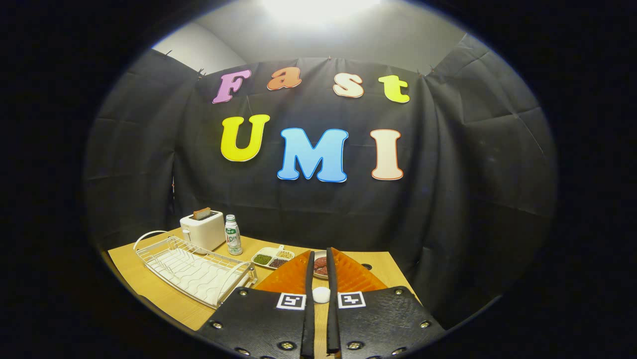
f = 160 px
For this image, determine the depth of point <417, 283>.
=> approx. 62.9 centimeters
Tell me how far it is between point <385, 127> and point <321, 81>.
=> approx. 46.7 centimeters
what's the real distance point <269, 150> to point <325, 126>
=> approx. 30.8 centimeters
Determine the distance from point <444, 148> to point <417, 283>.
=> approx. 85.3 centimeters
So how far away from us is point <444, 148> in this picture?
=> approx. 65.2 centimeters
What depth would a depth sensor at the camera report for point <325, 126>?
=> approx. 75.9 centimeters
